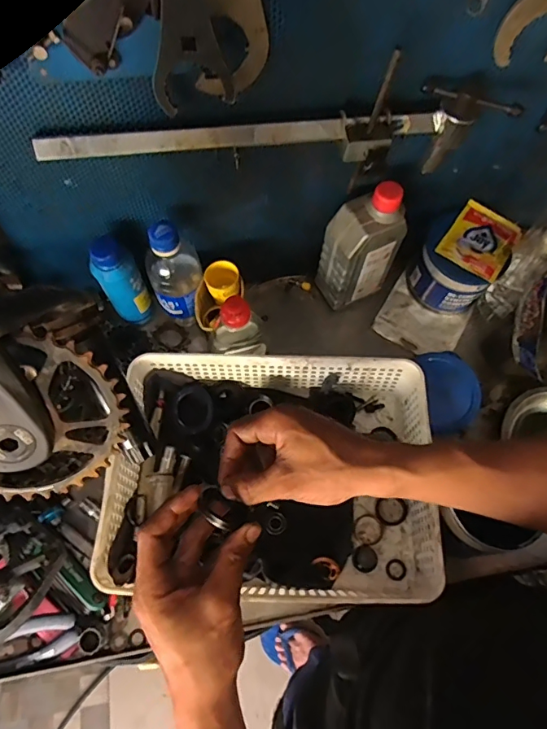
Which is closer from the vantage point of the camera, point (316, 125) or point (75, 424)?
point (75, 424)

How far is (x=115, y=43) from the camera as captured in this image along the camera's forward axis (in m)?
0.340

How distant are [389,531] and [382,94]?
432 millimetres

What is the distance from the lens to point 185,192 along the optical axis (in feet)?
1.619

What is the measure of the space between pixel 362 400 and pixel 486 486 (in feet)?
0.791

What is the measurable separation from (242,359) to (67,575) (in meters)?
0.288

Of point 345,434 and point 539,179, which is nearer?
point 345,434

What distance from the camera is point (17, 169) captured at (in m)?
0.434

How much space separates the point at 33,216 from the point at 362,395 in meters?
0.424

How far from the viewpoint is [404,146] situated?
1.635 ft

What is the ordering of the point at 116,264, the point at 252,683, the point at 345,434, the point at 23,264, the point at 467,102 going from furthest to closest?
the point at 252,683 > the point at 23,264 > the point at 116,264 > the point at 467,102 > the point at 345,434

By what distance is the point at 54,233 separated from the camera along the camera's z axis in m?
0.521

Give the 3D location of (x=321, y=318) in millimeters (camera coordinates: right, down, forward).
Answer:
(68, -65, 660)

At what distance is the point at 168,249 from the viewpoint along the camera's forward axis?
49.6 centimetres

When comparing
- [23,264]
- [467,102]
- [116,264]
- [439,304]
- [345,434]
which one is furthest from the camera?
[439,304]

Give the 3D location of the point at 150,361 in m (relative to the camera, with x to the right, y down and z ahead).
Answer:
(-0.141, -0.003, 0.537)

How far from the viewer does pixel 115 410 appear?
32.2 cm

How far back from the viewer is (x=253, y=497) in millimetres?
367

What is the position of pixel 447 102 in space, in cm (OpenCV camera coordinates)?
(16.2, -24.5, 43.6)

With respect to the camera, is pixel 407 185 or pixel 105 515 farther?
pixel 407 185

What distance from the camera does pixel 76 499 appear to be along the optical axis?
54.9cm

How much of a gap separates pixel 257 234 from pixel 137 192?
0.520 feet

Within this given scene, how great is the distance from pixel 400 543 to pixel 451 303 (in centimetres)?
31.0
